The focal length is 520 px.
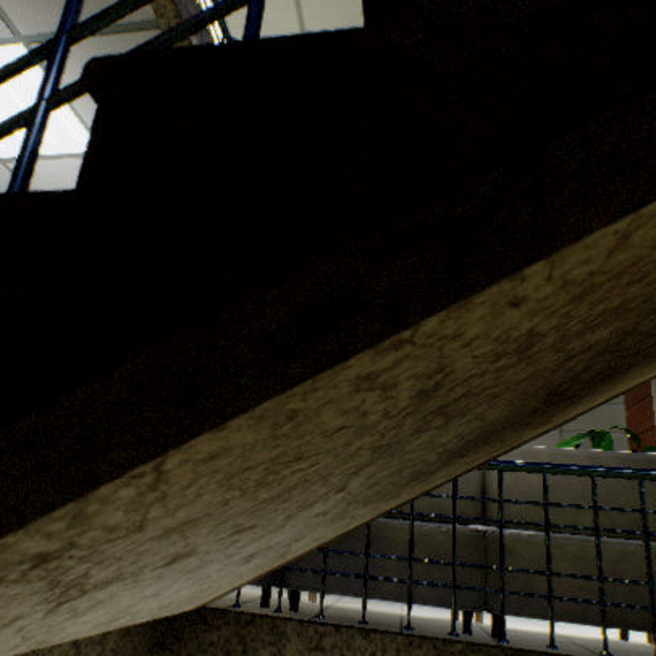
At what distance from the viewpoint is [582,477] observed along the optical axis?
308cm

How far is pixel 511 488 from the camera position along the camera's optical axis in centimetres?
310

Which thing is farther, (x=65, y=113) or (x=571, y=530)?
(x=65, y=113)

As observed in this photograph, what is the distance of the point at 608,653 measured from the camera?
2.59 m

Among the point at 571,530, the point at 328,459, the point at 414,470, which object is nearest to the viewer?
the point at 328,459

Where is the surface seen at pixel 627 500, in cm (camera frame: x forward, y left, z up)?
(300, -172, -101)

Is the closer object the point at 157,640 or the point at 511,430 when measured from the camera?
the point at 511,430

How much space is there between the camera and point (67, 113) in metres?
3.96

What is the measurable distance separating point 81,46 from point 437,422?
350cm

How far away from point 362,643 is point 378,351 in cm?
245

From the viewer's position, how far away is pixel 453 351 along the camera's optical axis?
2.71 feet

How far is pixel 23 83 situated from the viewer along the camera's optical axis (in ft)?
12.2

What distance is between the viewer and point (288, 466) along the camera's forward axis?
0.96 m

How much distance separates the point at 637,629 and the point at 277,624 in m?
1.92

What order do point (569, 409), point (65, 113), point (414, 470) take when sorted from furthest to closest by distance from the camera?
point (65, 113) → point (569, 409) → point (414, 470)

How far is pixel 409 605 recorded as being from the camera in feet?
9.20

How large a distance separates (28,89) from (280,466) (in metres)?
4.01

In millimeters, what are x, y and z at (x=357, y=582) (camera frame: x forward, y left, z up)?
(2959, -175, -1537)

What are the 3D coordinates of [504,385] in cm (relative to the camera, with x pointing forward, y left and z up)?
(124, -41, -15)

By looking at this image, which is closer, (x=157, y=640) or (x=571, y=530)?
(x=157, y=640)

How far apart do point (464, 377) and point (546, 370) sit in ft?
1.43

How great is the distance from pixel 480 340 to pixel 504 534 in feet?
8.45

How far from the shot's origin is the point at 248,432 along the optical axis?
70cm
